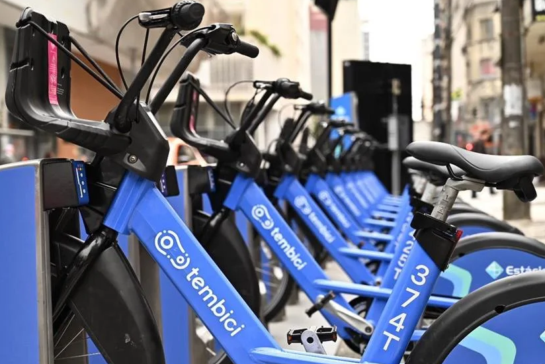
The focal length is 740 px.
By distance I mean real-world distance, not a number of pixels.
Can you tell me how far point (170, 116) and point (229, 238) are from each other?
0.66 meters

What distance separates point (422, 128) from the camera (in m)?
17.6

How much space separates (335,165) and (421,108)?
8144 mm

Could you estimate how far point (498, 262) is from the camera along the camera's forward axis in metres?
2.87

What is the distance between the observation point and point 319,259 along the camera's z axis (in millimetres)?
4370

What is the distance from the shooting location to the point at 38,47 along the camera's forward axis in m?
2.01

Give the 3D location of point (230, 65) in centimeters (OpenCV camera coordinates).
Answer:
(-39, -108, 691)

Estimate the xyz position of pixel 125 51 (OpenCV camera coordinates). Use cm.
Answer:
(-54, -48, 273)

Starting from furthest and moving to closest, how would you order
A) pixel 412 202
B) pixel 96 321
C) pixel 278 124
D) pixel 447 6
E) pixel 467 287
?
pixel 447 6 > pixel 278 124 > pixel 467 287 > pixel 412 202 > pixel 96 321

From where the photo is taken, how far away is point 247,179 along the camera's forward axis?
312cm

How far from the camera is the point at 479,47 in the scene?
159ft

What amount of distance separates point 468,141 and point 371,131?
19.9 m

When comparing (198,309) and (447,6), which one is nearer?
(198,309)

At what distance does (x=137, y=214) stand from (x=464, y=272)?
4.89ft

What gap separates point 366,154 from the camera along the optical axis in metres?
8.24

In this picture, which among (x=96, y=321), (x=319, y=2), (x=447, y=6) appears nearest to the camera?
(x=96, y=321)

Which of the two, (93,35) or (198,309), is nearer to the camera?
(198,309)

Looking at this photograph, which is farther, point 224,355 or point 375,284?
point 375,284

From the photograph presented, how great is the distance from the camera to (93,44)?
316 centimetres

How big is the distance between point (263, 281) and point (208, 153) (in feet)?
5.04

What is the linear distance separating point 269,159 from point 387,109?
8578 mm

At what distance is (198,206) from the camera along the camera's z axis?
10.5ft

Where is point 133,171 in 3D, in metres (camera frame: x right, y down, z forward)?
(-0.36, -0.03, 1.94)
